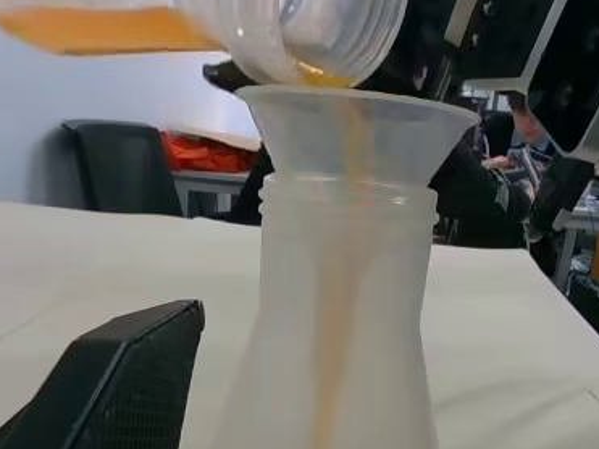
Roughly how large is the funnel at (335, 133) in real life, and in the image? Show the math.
Real size: about 4.4 cm
Edges: (257, 126), (455, 145)
Apparent size = sqrt((455 - 257)^2 + (145 - 126)^2) = 199 px
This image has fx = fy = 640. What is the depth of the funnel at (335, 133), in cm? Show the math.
Depth = focal length * real size / apparent size = 640 * 4.4 / 199 = 14.2 cm
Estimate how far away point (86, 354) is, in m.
0.072
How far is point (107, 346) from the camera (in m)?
0.073
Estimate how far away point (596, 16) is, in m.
0.178
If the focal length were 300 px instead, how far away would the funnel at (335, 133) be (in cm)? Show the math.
Depth = focal length * real size / apparent size = 300 * 4.4 / 199 = 6.6 cm
